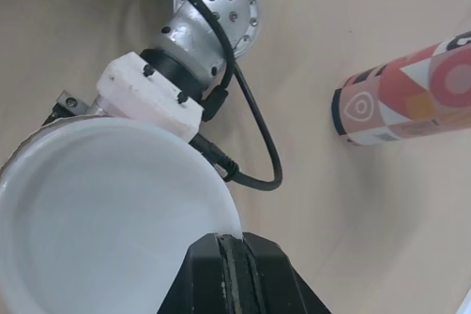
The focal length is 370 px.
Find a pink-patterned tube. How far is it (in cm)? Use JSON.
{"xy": [438, 89], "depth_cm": 25.4}
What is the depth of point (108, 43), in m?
0.250
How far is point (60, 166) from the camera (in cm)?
9.1
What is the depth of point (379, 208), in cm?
36.6
